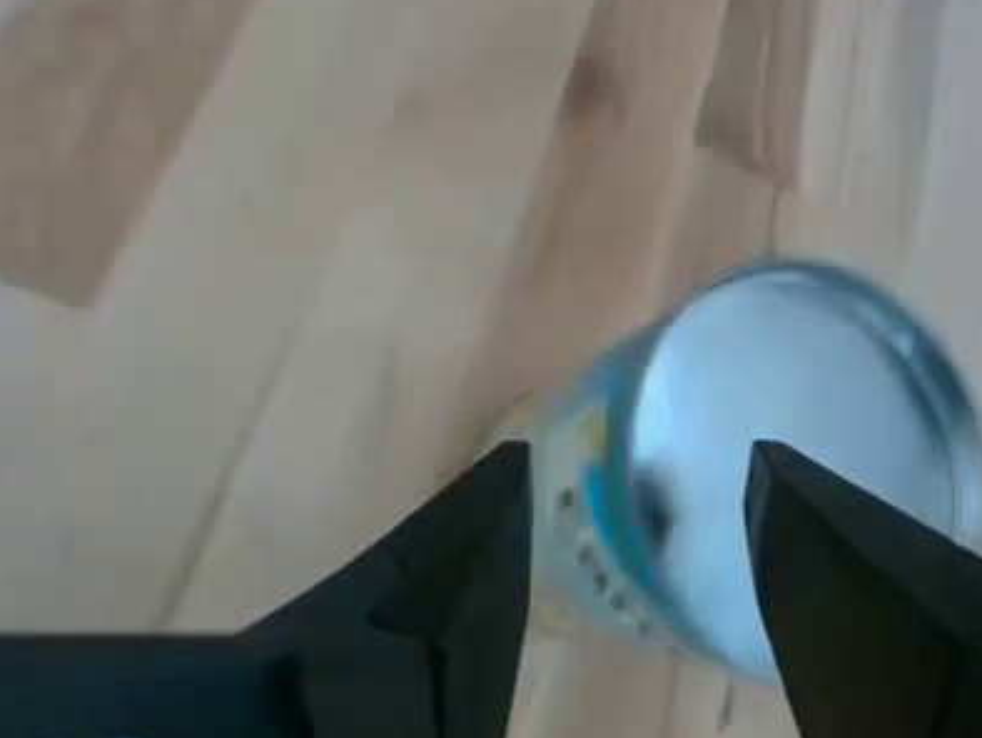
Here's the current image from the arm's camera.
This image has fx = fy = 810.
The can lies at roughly 13.6 cm from the camera.
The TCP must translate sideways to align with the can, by 2.9 cm right.
